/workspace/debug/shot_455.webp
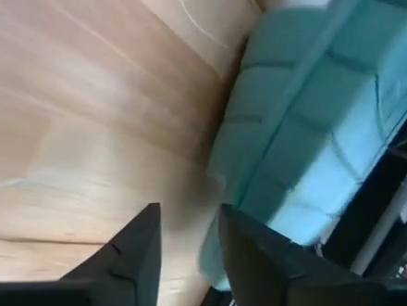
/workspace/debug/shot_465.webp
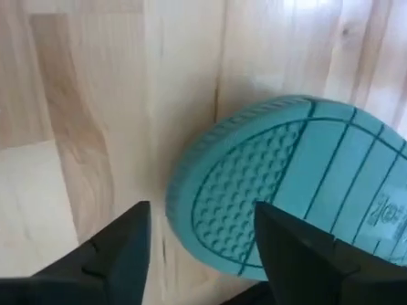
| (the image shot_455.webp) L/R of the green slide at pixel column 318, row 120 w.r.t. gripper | right |
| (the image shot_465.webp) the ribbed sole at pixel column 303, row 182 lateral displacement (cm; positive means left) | -5.4 |
